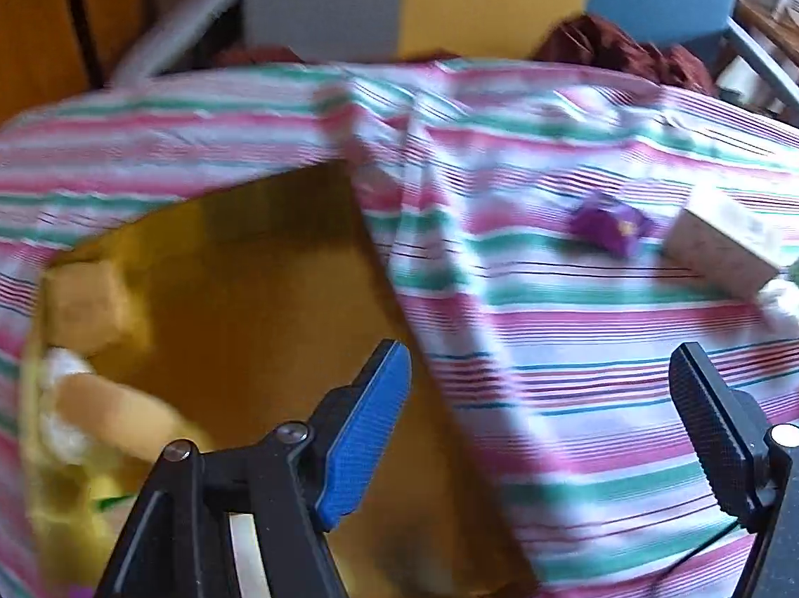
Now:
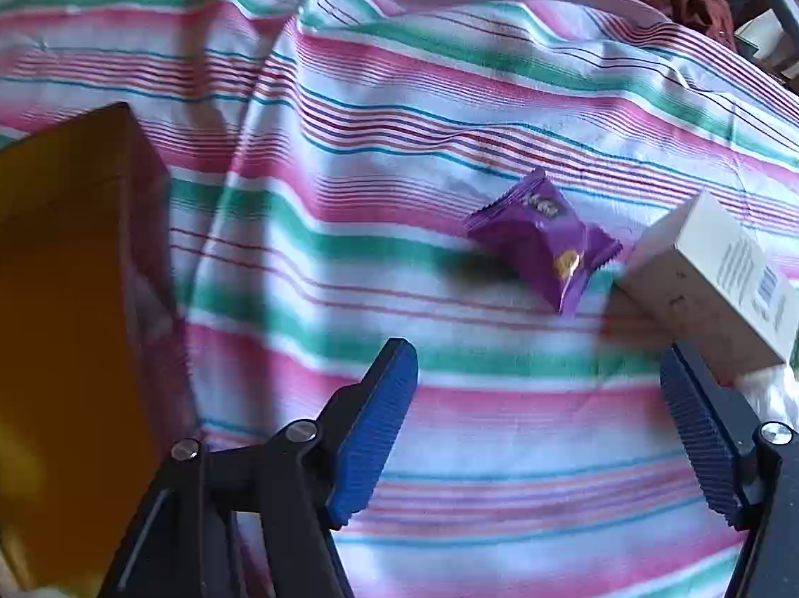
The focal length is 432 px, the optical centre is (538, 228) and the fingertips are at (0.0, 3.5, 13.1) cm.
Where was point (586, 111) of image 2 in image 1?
[615, 153]
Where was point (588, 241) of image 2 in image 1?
[637, 218]
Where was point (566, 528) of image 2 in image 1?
[661, 396]
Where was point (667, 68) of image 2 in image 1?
[661, 117]
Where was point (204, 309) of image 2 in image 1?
[408, 287]
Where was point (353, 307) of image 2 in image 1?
[504, 274]
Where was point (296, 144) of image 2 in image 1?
[444, 189]
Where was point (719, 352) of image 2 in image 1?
[738, 278]
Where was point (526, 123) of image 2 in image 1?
[580, 164]
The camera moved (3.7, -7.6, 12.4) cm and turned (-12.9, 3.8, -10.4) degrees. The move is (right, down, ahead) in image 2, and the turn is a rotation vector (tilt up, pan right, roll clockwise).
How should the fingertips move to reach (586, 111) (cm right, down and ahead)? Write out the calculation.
Same point in image 1: (615, 153)
Lens distortion: small
With the camera's turn undone = (615, 153) rotated by (12.9, -3.8, 10.4) degrees = (612, 63)
Parallax in y = 63 - 111 = -48 px
Pixels from centre = 63 - 228 = -165 px
Depth = (focal length × move down - pixels from centre × move ahead) / parallax = (432 × (-7.6) - (-165) × 12.4) / (-48) = (-3283.2 - (-2046)) / (-48) = -1237.2 / (-48) = 25.8 cm
Right of the camera ≈ 2.9 cm
Down from the camera ≈ -7.3 cm
From the fingertips = (right, down, depth) - fingertips = (2.9, -7.3, 25.8) - (0.0, 3.5, 13.1) = (2.9, -10.8, 12.7) cm
If I closed now, would that point be between the fingertips? no
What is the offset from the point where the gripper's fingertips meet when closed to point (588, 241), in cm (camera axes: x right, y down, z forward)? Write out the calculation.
Same point in image 1: (637, 218)
Lens distortion: small
With the camera's turn undone = (637, 218) rotated by (12.9, -3.8, 10.4) degrees = (619, 136)
Parallax in y = 136 - 241 = -105 px
Pixels from centre = 136 - 228 = -92 px
Depth = (focal length × move down - pixels from centre × move ahead) / parallax = (432 × (-7.6) - (-92) × 12.4) / (-105) = (-3283.2 - (-1140.8)) / (-105) = -2142.4 / (-105) = 20.4 cm
Right of the camera = (x - centre x) × depth / focal length = (588 - 538) × 20.4 / 432 = 2.4 cm
Down from the camera = (y - centre y) × depth / focal length = (241 - 228) × 20.4 / 432 = 0.6 cm
From the fingertips = (right, down, depth) - fingertips = (2.4, 0.6, 20.4) - (0.0, 3.5, 13.1) = (2.4, -2.9, 7.3) cm
If I closed now, would that point be between the fingertips? no
